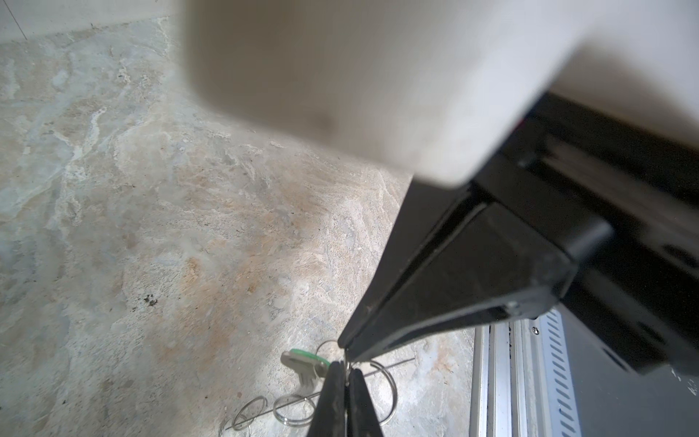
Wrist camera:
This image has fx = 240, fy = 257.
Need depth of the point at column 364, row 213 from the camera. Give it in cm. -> Around 36.3 centimeters.
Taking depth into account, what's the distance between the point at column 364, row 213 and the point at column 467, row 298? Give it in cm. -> It's about 30.1 centimeters.
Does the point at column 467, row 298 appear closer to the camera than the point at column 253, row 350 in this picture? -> yes
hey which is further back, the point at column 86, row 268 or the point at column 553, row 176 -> I think the point at column 86, row 268.
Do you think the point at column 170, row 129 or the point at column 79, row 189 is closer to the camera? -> Closer: the point at column 79, row 189
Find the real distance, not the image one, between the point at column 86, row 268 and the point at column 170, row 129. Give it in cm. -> About 19.6 centimeters apart.
